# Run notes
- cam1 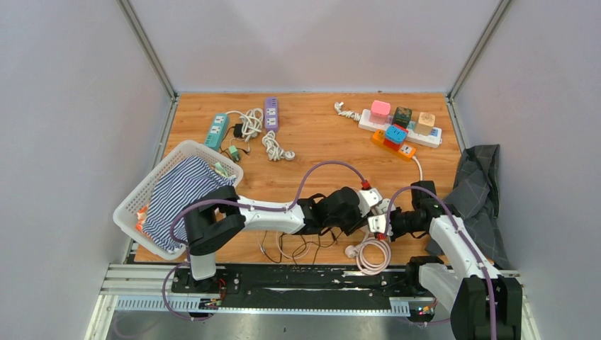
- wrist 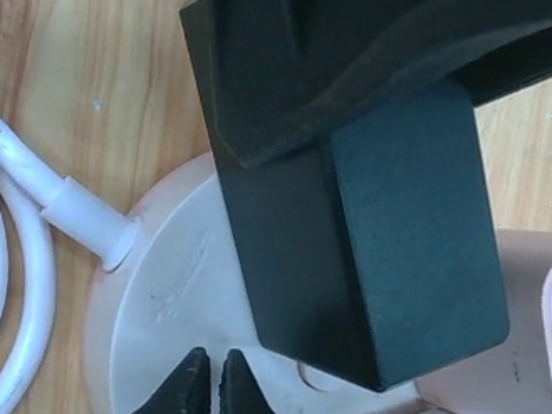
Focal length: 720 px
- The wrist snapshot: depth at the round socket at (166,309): 147 millimeters
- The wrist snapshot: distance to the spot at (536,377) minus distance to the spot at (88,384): -30 millimeters
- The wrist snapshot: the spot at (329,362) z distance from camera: 124 millimeters
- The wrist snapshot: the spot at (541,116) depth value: 224 millimeters
